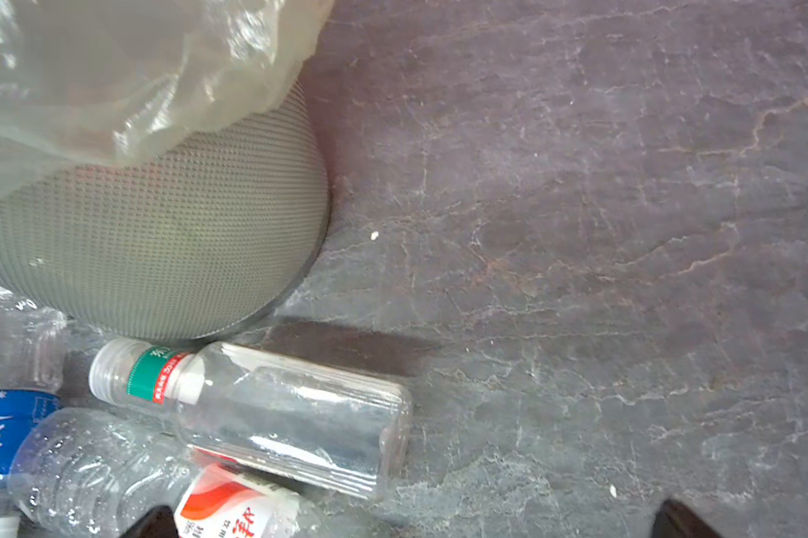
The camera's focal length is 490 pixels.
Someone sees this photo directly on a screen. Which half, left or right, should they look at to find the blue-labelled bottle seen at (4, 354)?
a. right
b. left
b.
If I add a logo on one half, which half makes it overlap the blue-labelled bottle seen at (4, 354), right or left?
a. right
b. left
b.
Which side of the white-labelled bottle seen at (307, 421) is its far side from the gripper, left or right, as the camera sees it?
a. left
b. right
a.
